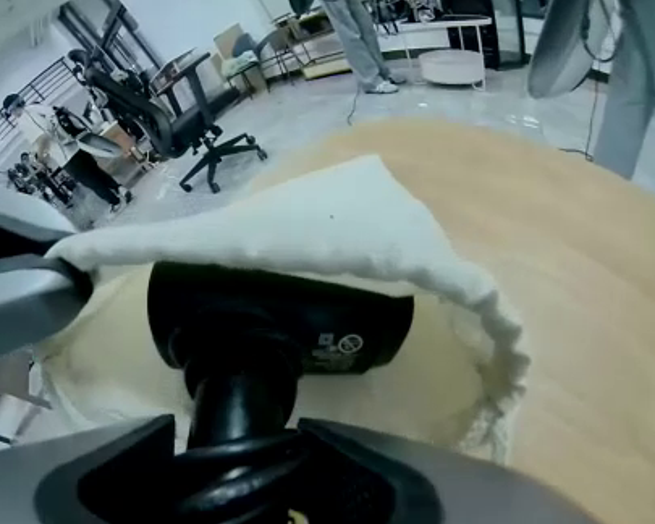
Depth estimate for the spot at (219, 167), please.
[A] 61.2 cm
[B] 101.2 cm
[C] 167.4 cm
[C] 167.4 cm
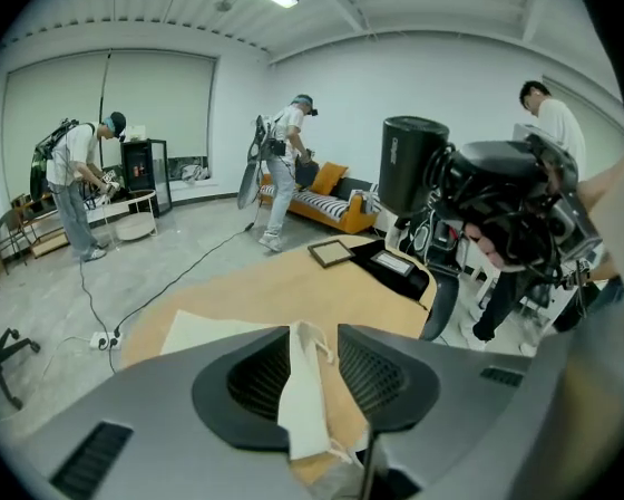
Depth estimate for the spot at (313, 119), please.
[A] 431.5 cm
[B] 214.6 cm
[B] 214.6 cm
